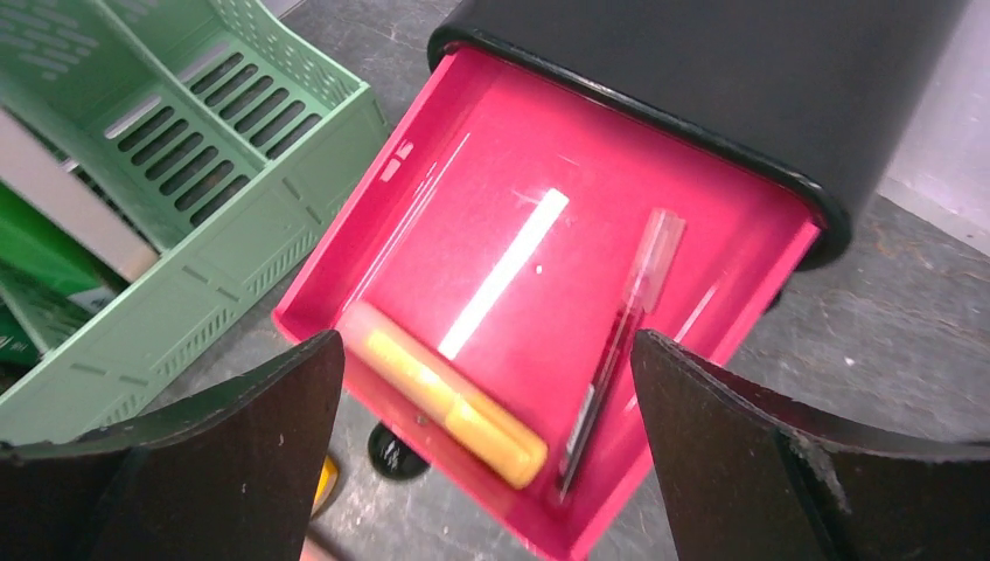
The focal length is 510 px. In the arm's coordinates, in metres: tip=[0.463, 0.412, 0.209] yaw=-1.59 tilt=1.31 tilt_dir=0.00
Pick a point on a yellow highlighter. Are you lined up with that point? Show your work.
Yellow highlighter: at (479, 423)
Spot straight below the gripper: (502, 400)
Error right in the picture: about -0.011 m
Error up in the picture: about -0.012 m
Picture right, in the arm's axes = (cos(yaw), sin(yaw)) = (cos(-1.59), sin(-1.59)) = (-0.019, -1.000)
Picture up, in the arm's axes = (-sin(yaw), cos(yaw)) = (1.000, -0.019)
Move = error right * picture right + error up * picture up = -0.011 * (-0.019, -1.000) + (-0.012) * (1.000, -0.019) = (-0.012, 0.011) m
New position = tip + move = (0.463, 0.412) + (-0.012, 0.011) = (0.451, 0.423) m
Length of the move = sqrt((-0.012)^2 + 0.011^2) = 0.016 m
Lined up (within 0.02 m)? 0.016 < 0.02, so yes
